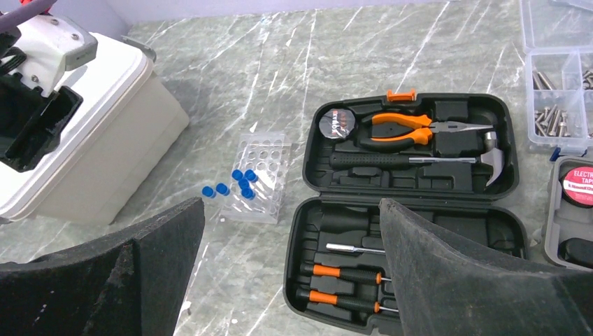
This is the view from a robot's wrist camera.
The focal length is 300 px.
depth margin the point at (352, 85) over the point at (263, 290) (centimetres): 10
the point at (559, 75) camera depth (centimetres): 39
the point at (308, 246) z distance from camera (centimetres): 39
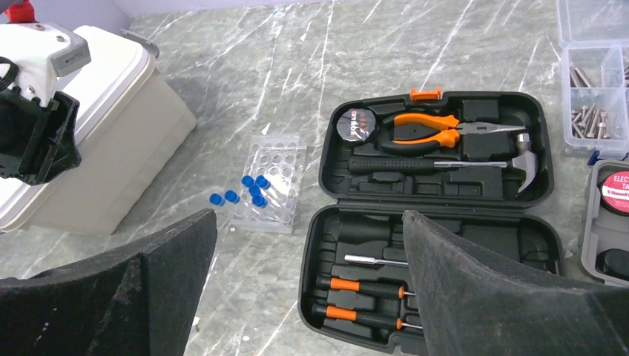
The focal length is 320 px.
depth margin the point at (216, 297) over the point at (536, 181) (centimetres): 8
the point at (119, 291) camera depth (centimetres): 8
the point at (128, 237) z distance from camera (centimetres): 51
